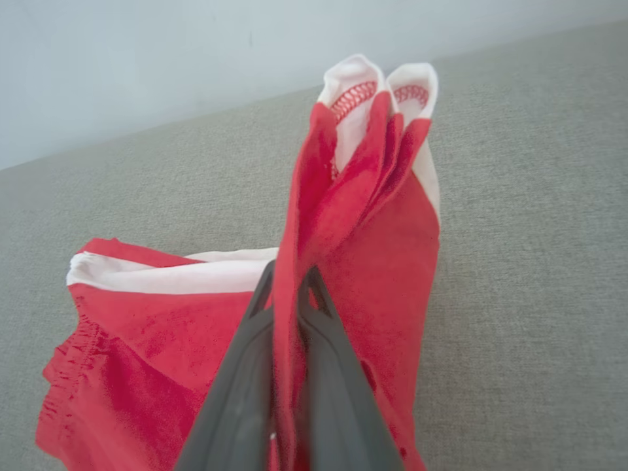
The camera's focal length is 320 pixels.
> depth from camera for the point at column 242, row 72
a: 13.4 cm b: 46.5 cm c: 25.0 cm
b
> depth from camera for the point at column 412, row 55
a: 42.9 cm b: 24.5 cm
a
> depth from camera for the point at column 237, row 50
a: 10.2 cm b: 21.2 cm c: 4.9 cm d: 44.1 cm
d
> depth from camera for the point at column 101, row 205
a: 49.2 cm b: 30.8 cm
b
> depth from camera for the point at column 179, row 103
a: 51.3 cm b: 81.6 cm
a
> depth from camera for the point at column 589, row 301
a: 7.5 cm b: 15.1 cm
b
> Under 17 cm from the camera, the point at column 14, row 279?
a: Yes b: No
b
